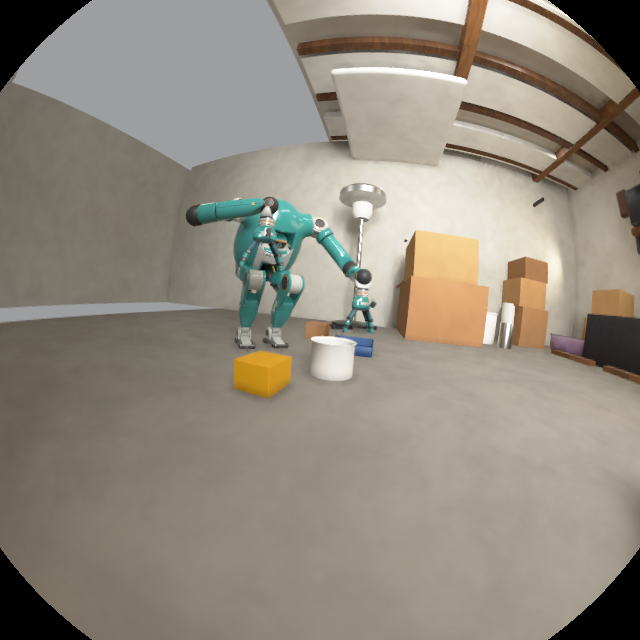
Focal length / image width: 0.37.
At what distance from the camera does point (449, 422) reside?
56.4cm

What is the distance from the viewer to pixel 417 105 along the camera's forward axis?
1700 mm

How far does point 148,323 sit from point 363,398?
1833 millimetres

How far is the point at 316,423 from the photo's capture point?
1.818 ft

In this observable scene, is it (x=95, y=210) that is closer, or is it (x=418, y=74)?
(x=418, y=74)

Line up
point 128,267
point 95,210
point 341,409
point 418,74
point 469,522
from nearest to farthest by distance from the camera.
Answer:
1. point 469,522
2. point 341,409
3. point 418,74
4. point 95,210
5. point 128,267

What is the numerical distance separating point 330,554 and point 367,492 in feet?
0.465

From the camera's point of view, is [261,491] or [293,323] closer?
[261,491]

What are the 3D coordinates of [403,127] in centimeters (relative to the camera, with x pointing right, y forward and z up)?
(105.3, 216.1, 242.8)

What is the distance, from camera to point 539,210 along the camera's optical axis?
2.463 m

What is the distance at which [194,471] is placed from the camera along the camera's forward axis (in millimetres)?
310

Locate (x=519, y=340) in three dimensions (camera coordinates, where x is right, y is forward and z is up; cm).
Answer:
(257.2, 228.5, -26.4)

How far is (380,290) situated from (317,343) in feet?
8.381

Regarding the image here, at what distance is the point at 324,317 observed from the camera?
11.369 feet

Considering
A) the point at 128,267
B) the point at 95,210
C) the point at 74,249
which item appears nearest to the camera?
the point at 74,249

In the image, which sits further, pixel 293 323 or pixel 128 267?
pixel 128 267

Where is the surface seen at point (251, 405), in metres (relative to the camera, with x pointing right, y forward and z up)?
(-0.190, 0.609, -0.237)

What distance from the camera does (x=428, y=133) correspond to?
214.9 centimetres

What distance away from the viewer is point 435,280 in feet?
6.843

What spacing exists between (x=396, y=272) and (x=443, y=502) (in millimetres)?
3187

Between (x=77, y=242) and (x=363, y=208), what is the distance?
422.9cm

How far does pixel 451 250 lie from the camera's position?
6.706 ft

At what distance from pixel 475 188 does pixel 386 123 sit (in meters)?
1.766
